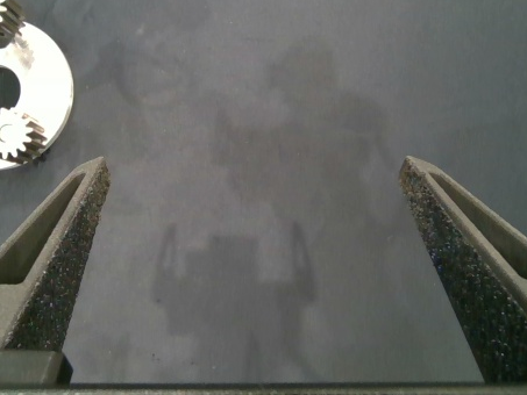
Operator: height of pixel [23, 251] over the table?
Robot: 23.5 centimetres
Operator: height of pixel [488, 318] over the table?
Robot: 23.6 centimetres
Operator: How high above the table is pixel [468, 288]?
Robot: 22.9 centimetres
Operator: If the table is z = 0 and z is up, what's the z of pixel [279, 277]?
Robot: 0.0 centimetres
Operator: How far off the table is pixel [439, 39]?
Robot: 0.0 centimetres
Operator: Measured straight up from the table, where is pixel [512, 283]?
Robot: 24.3 centimetres
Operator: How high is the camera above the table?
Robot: 32.2 centimetres
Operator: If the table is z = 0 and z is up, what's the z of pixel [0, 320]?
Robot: 25.1 centimetres
